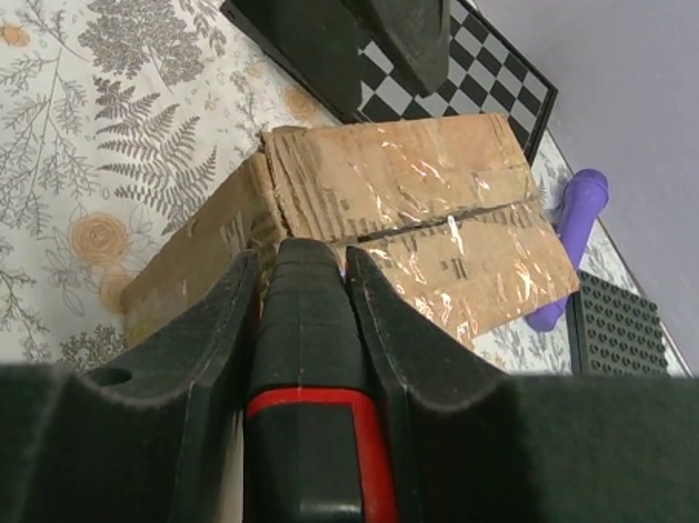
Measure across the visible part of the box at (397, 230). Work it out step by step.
Real span ≈ 19.1 cm
Opposite edges: (179, 230), (551, 230)
Apparent span = 551 − 179 = 372 px
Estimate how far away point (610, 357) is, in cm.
60.4
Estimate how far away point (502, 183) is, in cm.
30.6
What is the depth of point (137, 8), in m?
0.528
